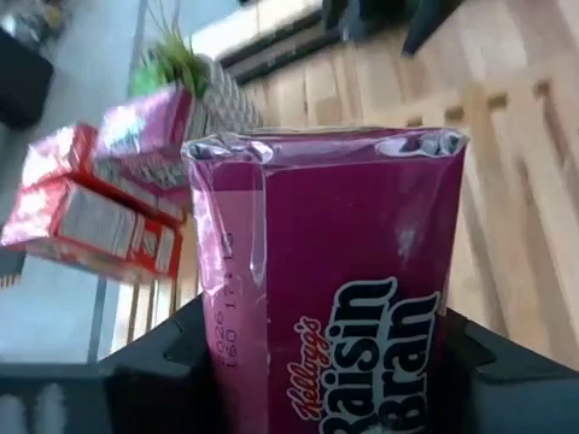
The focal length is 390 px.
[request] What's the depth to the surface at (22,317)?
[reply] 216.6 centimetres
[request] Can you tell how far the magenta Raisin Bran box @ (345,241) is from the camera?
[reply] 5.6 centimetres
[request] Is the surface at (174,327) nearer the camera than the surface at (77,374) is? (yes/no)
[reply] no
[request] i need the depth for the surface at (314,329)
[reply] 5.9 centimetres
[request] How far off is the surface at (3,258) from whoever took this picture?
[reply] 247.4 centimetres
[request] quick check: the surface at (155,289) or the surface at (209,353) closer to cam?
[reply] the surface at (209,353)
